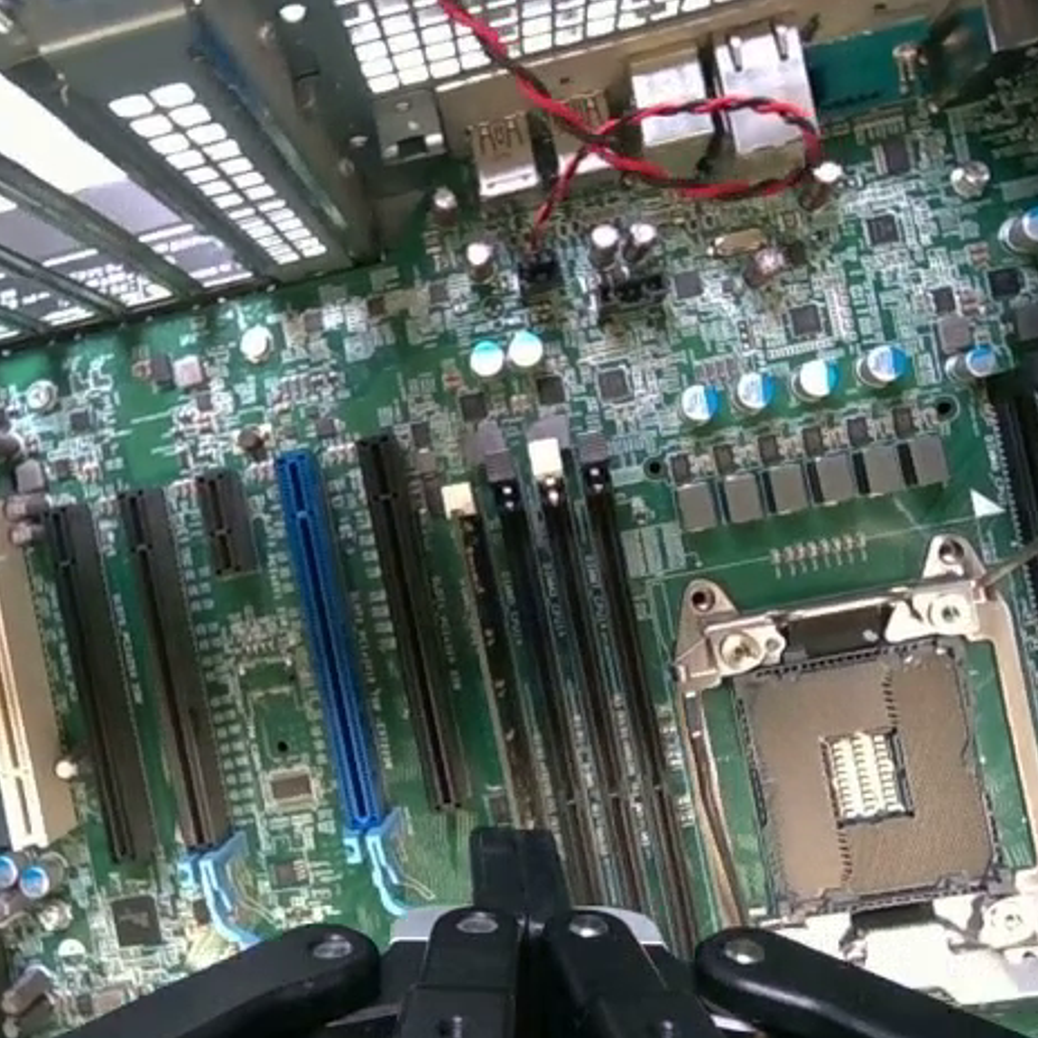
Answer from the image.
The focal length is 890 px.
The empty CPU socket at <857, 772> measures 0.048 m across.
